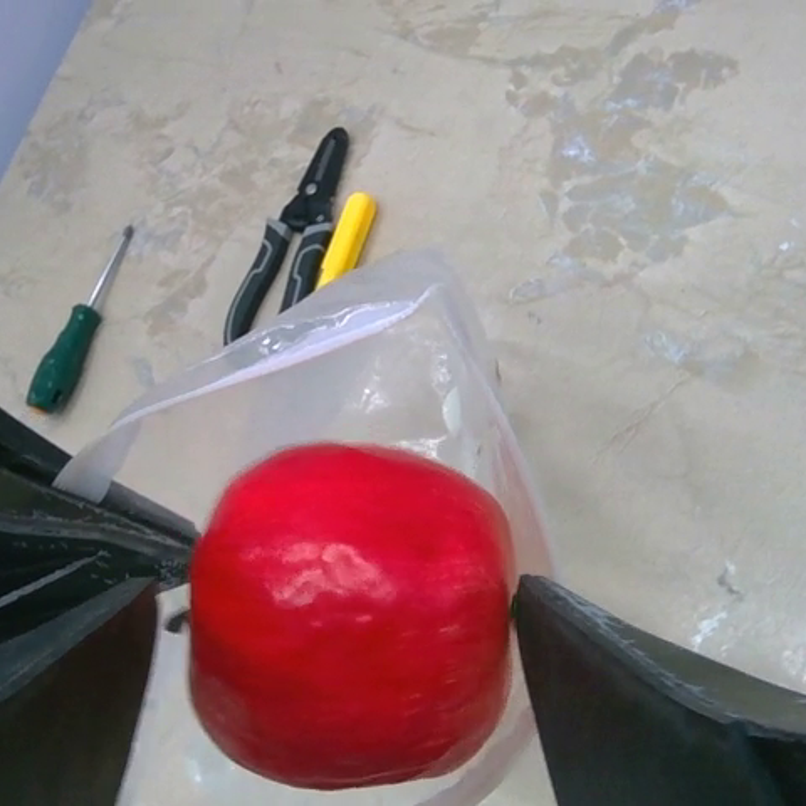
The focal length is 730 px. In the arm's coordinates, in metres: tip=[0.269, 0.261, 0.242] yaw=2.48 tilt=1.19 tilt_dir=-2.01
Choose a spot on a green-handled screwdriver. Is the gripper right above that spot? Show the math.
Green-handled screwdriver: pixel (69, 361)
Going straight down, the gripper lands at: (330, 591)
Error right in the picture ≈ -0.327 m
Error up in the picture ≈ 0.221 m
Picture right, in the arm's axes = (cos(yaw), sin(yaw)) = (cos(2.48), sin(2.48)) = (-0.789, 0.614)
Picture up, in the arm's axes = (-sin(yaw), cos(yaw)) = (-0.614, -0.789)
Move = error right × picture right + error up × picture up = -0.327 × (-0.789, 0.614) + 0.221 × (-0.614, -0.789) = (0.122, -0.375) m
Goal = tip + move = (0.269, 0.261) + (0.122, -0.375) = (0.391, -0.114) m
Distance to move = √(0.122² + (-0.375)²) = 0.394 m
Lined up (within 0.02 m)? 0.394 ≥ 0.02, so no
